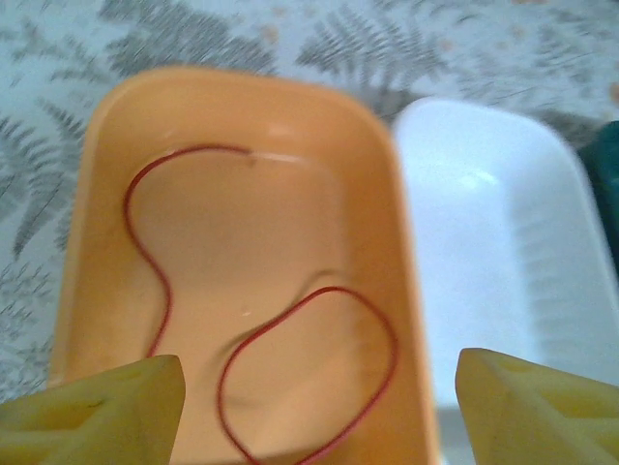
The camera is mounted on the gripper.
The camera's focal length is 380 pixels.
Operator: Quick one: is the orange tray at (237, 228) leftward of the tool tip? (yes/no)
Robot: Yes
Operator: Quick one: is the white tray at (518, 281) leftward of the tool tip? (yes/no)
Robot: No
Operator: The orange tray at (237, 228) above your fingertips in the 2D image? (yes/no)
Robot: Yes
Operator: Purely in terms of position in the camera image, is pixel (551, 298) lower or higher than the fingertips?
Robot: Higher
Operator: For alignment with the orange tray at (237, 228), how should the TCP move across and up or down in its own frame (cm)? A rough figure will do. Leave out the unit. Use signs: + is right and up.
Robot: (-5, -3)
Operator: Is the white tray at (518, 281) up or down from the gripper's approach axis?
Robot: down
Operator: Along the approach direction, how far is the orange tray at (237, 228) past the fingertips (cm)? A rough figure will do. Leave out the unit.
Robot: 15
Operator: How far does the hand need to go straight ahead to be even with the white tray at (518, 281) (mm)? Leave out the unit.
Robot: 188
